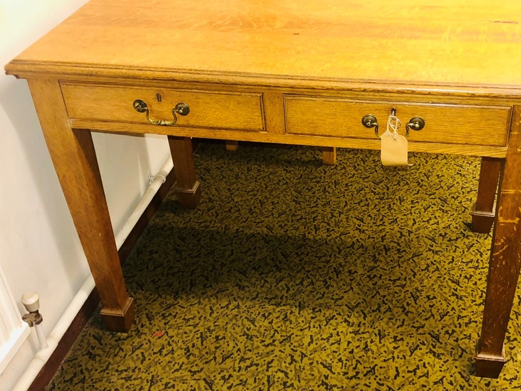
Query: Please give distance of the point at <137, 245> from the desk top at <314, 28>. I need it in feet. Just the number.
Result: 3
Query: In the actual world, the point at <207, 294> is how far from the wooden desk surface at <307, 86>? I need it in feet. Just the number.
Result: 3
Query: Give the 3D distance separating the point at <436, 21> and the drawer front at <431, 114>. I need it in feet. Just the number.
Result: 1
Query: Compute the depth of the desk top in camera coordinates. I need it in feet. Just the number.
Result: 7
Query: The wooden desk surface at <307, 86> — depth? I need it in feet. Just the number.
Result: 6
Query: What's the range from the camera to the point at <207, 294>? I need it in feet. Just the number.
Result: 8
Query: So how far away from us is the drawer front at <431, 114> in this picture? I need it in feet. Just the number.
Result: 6
